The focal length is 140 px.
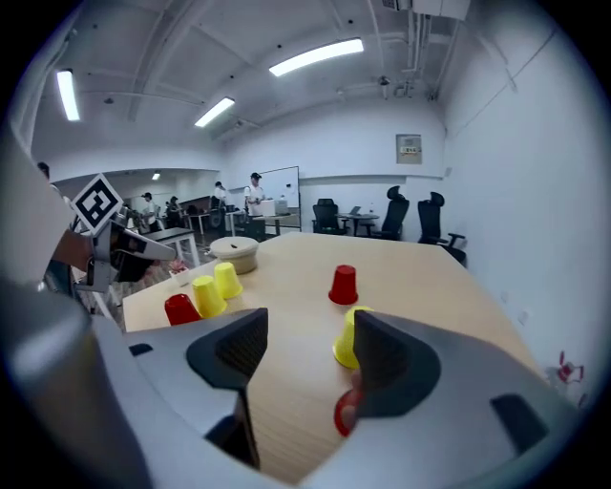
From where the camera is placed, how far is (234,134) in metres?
3.441

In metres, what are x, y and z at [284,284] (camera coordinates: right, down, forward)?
(-0.073, 0.122, 0.398)

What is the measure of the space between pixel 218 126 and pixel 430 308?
17.243 ft

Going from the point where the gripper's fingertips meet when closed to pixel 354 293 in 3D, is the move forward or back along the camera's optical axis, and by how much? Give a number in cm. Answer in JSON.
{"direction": "forward", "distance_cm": 20.6}

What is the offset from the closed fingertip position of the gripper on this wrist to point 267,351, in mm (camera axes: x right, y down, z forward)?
(-63, 127, 89)

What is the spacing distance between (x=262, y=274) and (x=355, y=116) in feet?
10.449

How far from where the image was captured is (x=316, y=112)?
2.448 m

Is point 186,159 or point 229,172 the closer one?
point 186,159

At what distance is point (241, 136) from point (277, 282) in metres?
4.873

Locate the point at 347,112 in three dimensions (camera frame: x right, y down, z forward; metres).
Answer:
(0.724, -2.515, 2.196)

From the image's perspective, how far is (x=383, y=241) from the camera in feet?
2.587

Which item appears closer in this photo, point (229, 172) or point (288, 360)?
point (288, 360)

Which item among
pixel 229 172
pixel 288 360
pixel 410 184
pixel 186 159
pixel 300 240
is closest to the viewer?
pixel 288 360

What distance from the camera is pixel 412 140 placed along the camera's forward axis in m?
1.874

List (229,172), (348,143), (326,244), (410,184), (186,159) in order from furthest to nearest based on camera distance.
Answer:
1. (229,172)
2. (186,159)
3. (348,143)
4. (410,184)
5. (326,244)

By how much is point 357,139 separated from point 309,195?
1478mm

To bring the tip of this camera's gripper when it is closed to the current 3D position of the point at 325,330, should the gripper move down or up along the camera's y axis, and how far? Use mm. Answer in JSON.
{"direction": "down", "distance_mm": 112}

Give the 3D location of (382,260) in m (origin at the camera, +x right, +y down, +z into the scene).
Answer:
(0.286, 0.075, 0.538)

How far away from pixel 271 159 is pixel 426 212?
3.391 meters

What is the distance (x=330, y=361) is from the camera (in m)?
0.180

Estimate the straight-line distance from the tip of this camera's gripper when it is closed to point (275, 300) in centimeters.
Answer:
25.1

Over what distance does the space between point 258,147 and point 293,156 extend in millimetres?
1207

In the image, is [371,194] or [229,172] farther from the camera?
[229,172]

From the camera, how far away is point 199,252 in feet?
9.019

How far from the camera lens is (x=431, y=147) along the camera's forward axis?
1.762 meters

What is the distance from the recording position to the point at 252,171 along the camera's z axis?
11.716 feet

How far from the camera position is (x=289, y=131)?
9.276ft
